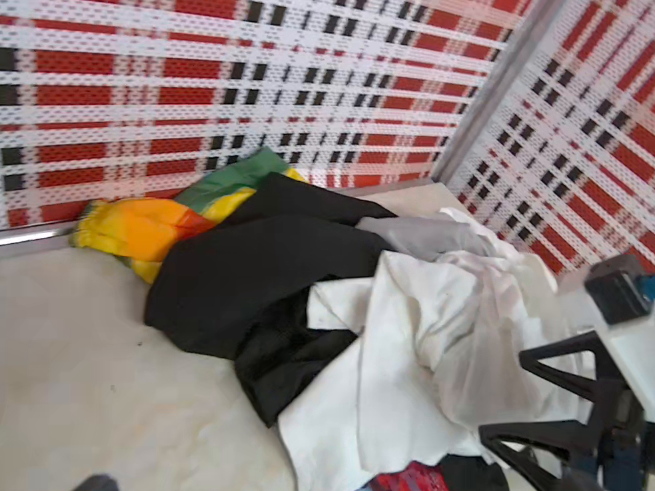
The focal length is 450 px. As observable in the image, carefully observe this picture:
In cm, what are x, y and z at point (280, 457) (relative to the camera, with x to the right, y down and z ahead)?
(-4.4, 18.8, 42.7)

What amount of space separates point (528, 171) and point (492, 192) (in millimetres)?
79

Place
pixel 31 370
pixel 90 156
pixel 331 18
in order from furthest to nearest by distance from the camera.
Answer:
1. pixel 331 18
2. pixel 90 156
3. pixel 31 370

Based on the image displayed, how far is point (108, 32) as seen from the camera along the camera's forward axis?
1.370 ft

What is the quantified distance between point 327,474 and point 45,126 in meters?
0.414

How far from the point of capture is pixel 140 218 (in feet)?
1.652

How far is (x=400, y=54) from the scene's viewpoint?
0.658 meters

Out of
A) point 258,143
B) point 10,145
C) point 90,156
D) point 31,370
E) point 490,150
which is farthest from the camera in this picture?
point 490,150

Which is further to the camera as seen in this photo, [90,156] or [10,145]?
[90,156]

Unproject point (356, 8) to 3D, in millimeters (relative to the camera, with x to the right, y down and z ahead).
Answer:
(36, -274, 553)

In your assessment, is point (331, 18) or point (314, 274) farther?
point (331, 18)

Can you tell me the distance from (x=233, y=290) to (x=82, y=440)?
170 millimetres

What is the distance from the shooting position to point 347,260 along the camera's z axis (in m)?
0.478

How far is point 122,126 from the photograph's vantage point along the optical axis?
498mm

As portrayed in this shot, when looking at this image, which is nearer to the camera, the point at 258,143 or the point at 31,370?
the point at 31,370

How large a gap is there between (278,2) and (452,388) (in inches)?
16.38

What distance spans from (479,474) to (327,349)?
188 millimetres

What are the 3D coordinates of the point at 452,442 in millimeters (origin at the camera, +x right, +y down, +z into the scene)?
(118, 175, 423)

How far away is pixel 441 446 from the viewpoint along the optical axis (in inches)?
16.53

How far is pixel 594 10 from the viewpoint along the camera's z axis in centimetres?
69.5

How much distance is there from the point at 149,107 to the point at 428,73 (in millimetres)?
438

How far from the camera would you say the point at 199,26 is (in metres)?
0.461

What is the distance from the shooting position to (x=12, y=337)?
403 millimetres
